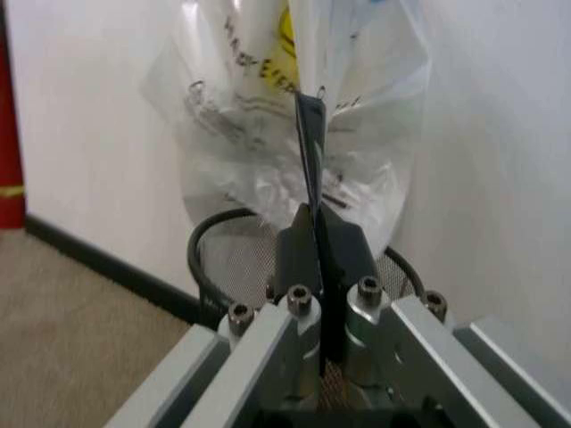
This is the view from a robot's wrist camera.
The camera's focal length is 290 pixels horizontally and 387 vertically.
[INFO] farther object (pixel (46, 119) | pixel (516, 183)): Pixel (46, 119).
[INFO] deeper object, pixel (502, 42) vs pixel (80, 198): Pixel (80, 198).
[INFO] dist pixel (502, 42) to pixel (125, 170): 68.1cm.
